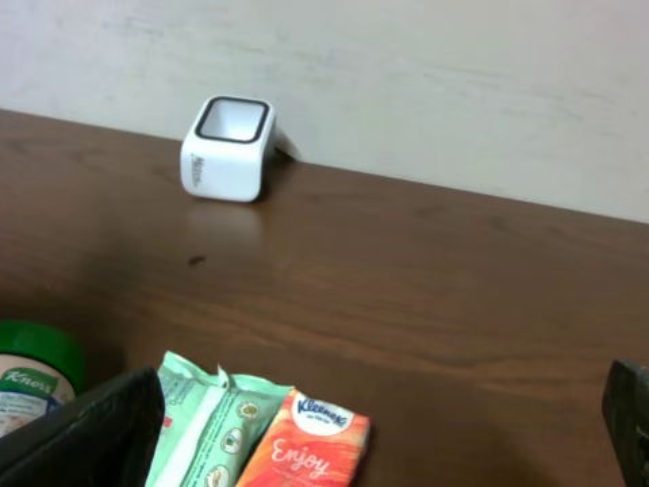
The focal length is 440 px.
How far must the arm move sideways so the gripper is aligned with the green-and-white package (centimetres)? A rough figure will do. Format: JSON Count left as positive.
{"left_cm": 8}
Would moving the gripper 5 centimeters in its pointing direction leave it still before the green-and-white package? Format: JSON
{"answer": true}
